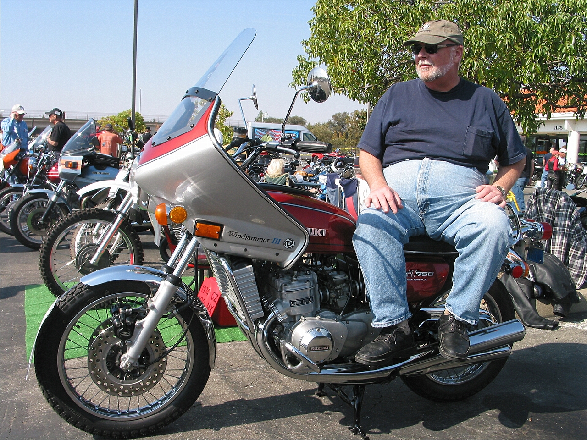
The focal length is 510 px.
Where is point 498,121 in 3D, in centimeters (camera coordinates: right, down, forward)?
(109, -52, 271)

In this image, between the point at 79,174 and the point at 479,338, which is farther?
the point at 79,174

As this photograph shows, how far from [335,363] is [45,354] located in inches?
52.8

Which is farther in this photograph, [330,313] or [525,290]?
[525,290]

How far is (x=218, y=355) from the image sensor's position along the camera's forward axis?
3.55m

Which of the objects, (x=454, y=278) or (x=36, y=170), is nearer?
(x=454, y=278)

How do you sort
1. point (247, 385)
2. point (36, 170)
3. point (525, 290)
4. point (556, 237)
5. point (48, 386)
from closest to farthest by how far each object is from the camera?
point (48, 386), point (247, 385), point (525, 290), point (556, 237), point (36, 170)

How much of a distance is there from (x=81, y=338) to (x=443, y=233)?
2.10 meters

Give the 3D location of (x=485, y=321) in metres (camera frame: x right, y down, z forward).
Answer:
(1.09, 0.57, 2.88)

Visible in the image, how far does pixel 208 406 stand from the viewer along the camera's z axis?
9.11ft

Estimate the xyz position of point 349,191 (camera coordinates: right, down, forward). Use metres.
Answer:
(0.48, -0.24, 4.32)

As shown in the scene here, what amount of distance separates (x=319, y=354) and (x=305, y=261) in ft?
1.65

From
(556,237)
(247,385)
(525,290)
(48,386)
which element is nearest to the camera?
(48,386)

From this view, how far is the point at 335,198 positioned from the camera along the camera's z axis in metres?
6.21

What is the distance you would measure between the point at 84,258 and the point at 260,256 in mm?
2717

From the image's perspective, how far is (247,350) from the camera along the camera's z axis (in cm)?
367

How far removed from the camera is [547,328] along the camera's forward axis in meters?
4.20

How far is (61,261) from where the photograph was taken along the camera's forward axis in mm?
4559

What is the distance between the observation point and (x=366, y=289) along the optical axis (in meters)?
2.54

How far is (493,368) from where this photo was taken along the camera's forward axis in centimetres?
303

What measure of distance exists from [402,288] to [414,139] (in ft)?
2.58

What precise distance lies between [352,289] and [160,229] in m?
1.07

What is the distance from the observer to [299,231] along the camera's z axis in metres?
2.41
